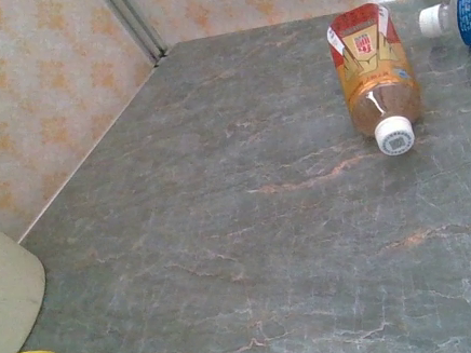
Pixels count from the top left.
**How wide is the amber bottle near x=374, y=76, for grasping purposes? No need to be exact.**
6 centimeters

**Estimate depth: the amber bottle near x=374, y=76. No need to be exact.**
36 centimeters

